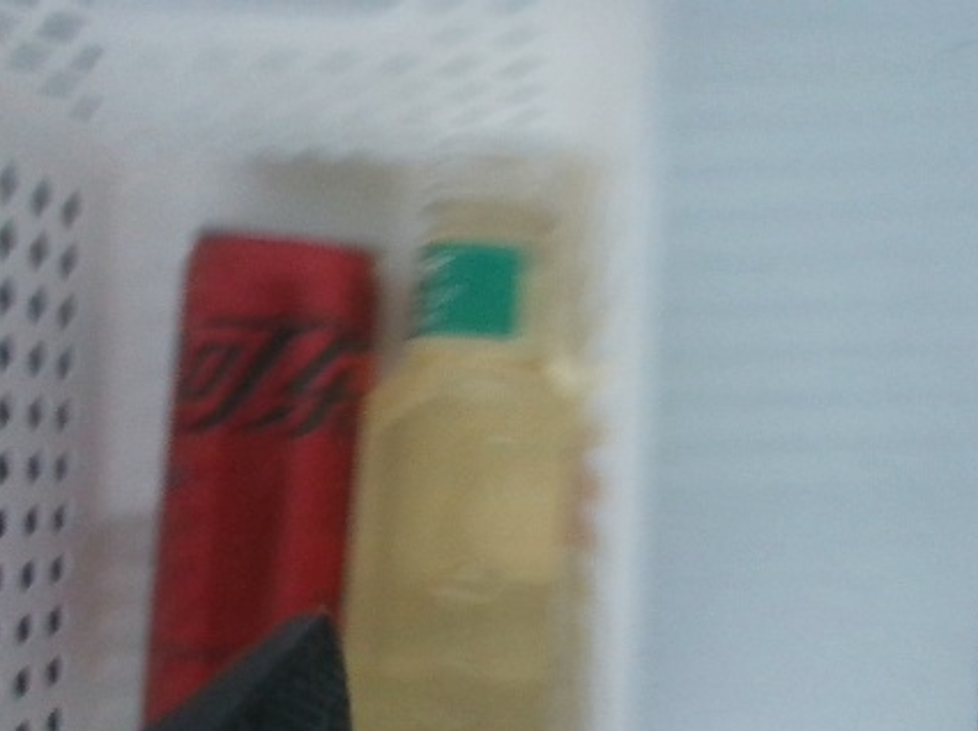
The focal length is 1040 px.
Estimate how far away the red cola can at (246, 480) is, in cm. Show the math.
Real span ≈ 5.0 cm
Edges: (168, 472), (349, 491)
Span in the image = √((349 − 168)² + (491 − 472)²) = 182 px
Depth = focal length × real span / span in the image = 1040 × 5.0 / 182 = 28.6 cm
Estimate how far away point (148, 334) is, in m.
0.342
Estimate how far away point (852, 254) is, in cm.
36.9
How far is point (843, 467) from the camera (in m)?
0.361
